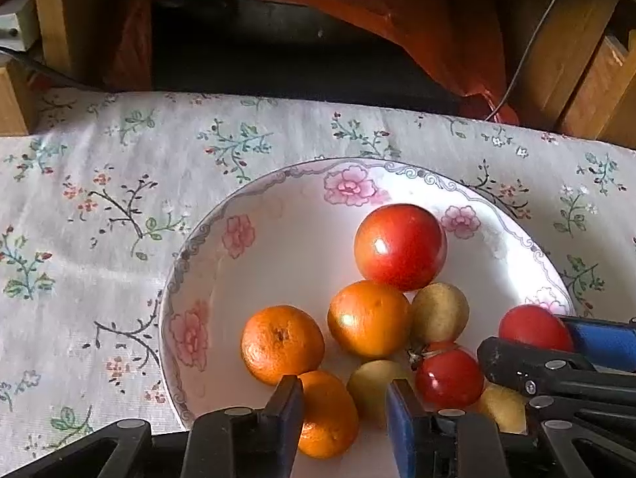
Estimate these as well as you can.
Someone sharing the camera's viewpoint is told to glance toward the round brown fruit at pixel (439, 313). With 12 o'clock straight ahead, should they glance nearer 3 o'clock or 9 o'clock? 3 o'clock
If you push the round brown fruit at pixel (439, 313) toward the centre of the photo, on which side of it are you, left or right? right
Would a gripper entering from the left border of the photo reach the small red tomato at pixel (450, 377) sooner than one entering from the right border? no
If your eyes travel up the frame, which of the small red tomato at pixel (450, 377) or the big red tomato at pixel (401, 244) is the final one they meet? the big red tomato
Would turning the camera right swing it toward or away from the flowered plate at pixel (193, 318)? away from
